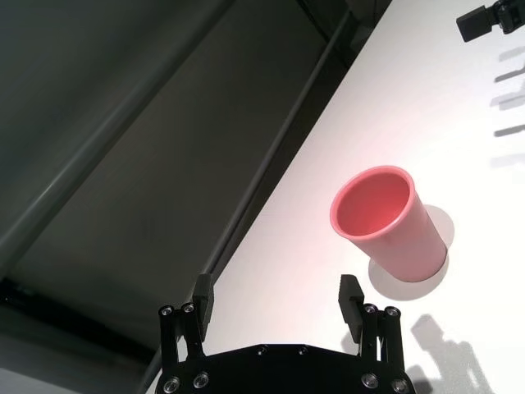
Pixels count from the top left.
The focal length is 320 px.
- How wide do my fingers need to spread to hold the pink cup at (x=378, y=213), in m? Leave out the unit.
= 0.056
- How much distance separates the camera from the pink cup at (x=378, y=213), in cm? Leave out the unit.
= 28.1
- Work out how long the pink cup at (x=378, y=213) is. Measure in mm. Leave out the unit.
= 97
